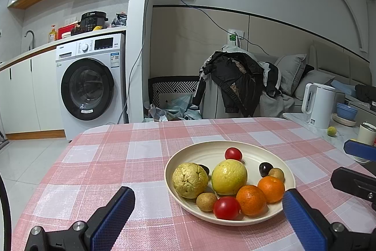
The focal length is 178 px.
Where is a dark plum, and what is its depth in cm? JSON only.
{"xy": [265, 169], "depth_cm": 27.5}
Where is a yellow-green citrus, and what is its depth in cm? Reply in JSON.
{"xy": [229, 177], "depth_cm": 21.9}
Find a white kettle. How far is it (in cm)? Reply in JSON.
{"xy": [317, 104], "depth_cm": 77.9}
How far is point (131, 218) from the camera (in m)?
0.190
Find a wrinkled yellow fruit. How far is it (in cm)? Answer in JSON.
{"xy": [190, 180], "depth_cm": 21.0}
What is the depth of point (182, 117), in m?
1.627
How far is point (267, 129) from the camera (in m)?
0.488
